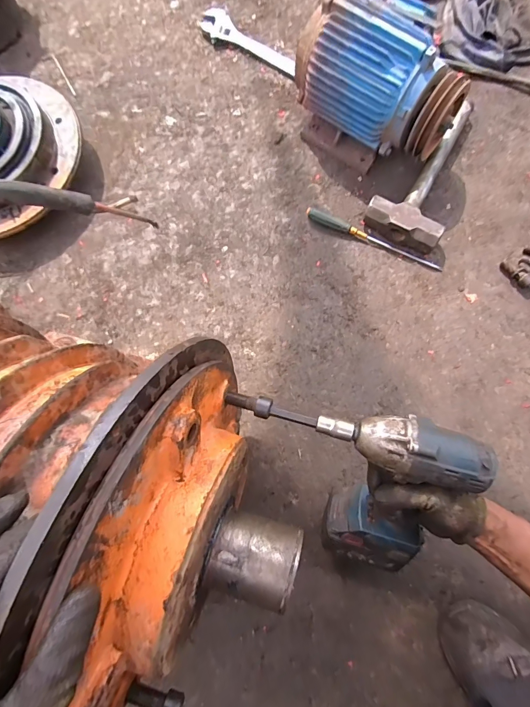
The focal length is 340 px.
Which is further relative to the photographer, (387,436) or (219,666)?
(219,666)

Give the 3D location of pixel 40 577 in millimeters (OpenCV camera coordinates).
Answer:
(-117, 118, 179)

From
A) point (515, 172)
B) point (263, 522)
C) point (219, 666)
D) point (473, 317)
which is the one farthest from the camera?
point (515, 172)

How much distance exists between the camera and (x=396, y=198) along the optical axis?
2.175ft

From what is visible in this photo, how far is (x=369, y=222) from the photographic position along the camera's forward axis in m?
0.613

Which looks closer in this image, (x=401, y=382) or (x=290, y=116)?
(x=401, y=382)

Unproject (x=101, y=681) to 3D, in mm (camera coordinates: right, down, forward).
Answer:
(-114, 230, 236)

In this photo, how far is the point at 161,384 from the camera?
0.257 m

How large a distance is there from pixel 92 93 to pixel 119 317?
0.514 meters

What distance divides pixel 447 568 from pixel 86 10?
1337mm

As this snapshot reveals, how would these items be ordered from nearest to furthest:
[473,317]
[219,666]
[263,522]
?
[263,522], [219,666], [473,317]

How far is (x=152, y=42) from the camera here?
0.783 metres

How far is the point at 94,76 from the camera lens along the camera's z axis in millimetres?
772

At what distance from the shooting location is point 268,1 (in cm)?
77.7

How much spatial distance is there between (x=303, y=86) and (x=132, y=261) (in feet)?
1.445

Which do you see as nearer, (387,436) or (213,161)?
(387,436)

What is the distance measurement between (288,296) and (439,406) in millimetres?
318

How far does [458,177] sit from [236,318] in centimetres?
50.4

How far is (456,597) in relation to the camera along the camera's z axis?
1.549ft

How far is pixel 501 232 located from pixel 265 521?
0.646m

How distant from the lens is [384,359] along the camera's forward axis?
57.4 cm

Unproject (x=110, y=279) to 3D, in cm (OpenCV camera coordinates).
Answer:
(-28.7, -13.6, 65.3)

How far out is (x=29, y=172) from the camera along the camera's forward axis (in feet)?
2.024
